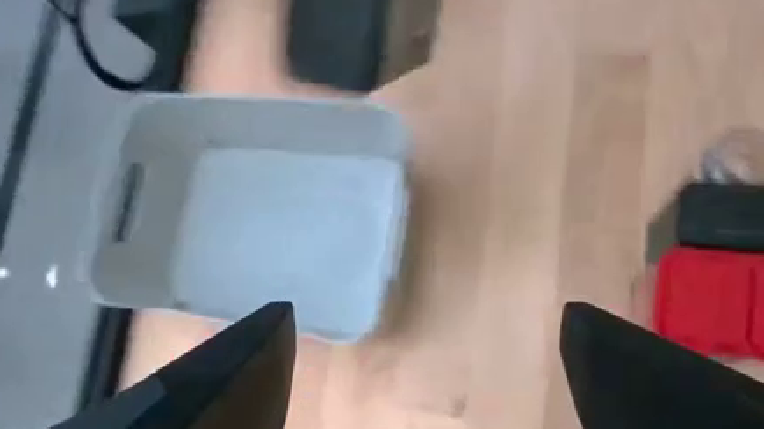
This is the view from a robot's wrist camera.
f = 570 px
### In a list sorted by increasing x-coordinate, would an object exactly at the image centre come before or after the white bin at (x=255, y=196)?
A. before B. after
B

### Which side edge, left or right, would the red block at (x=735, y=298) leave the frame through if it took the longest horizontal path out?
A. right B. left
B

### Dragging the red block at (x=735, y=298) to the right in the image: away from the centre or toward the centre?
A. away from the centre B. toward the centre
A

